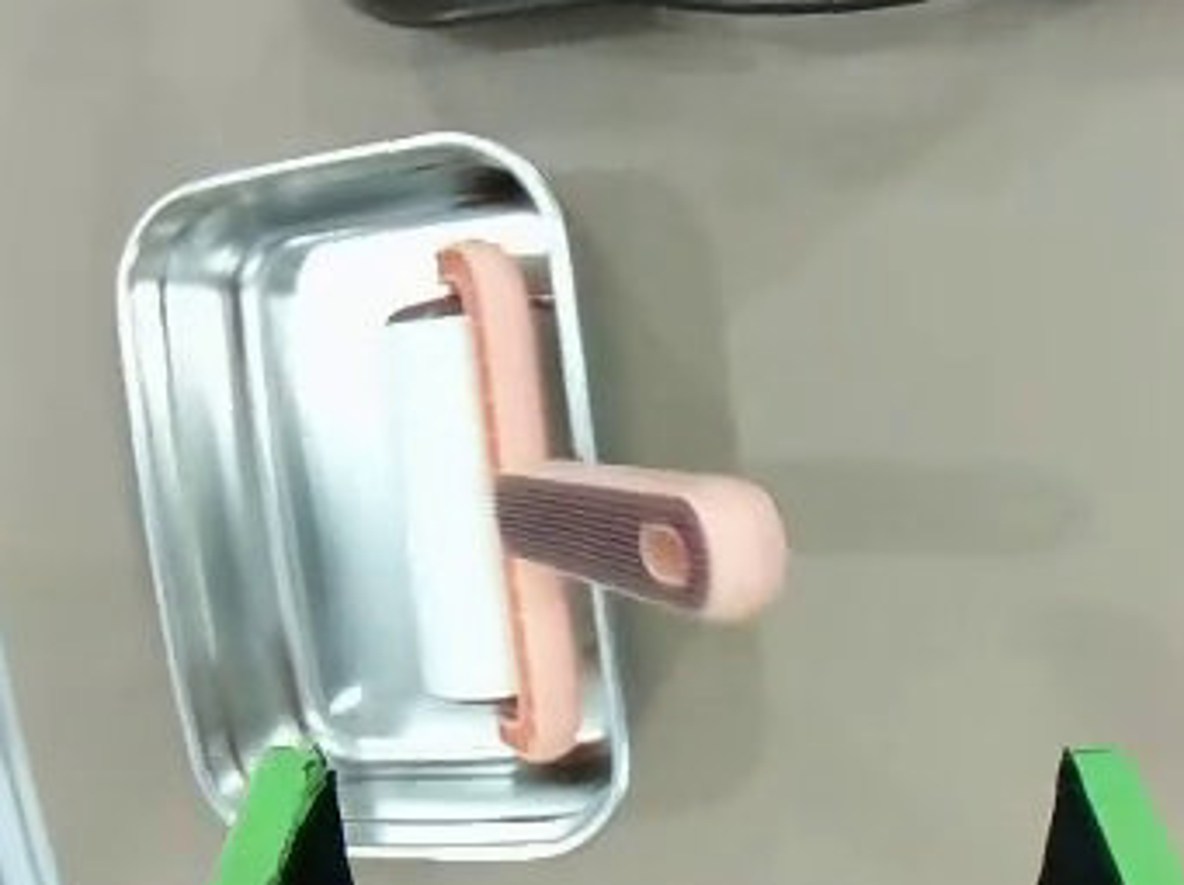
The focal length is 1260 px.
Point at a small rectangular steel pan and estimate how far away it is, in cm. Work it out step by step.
Location: (220, 473)
Edge pixels: (330, 154), (412, 854)
Span in the image = √((412 - 330)² + (854 - 154)²) = 705 px
Real span ≈ 18.6 cm
Distance = focal length · real span / span in the image = 1260 · 18.6 / 705 = 33.2 cm
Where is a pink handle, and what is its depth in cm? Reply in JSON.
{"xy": [637, 536], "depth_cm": 23.3}
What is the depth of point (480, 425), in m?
0.309
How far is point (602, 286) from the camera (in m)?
0.351
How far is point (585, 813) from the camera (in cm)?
31.2
